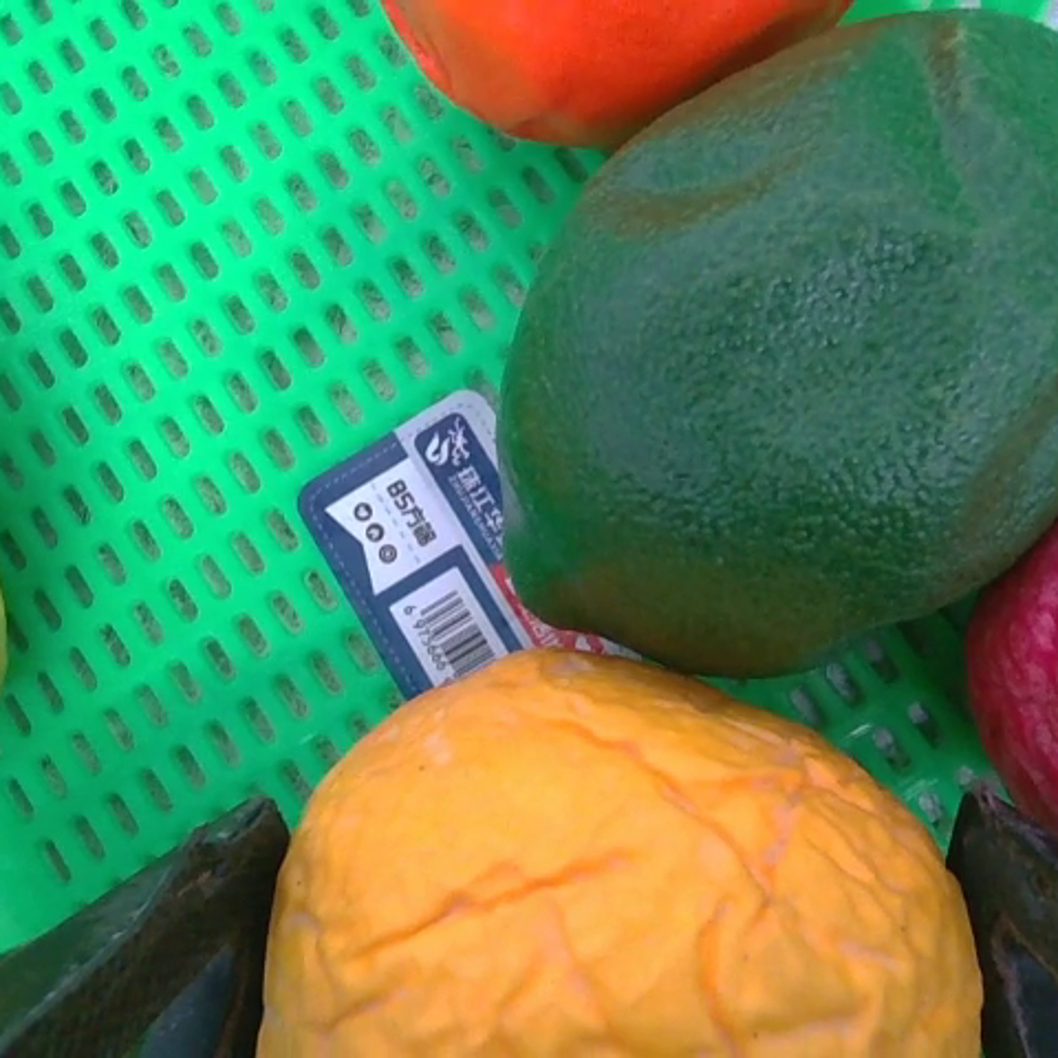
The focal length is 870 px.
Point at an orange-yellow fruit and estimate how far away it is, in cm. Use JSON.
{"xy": [616, 862], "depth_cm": 7.0}
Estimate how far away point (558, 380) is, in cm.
8.3
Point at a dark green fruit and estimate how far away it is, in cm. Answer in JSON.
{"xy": [847, 331], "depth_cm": 7.5}
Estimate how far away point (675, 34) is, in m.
0.10
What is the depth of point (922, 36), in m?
0.08
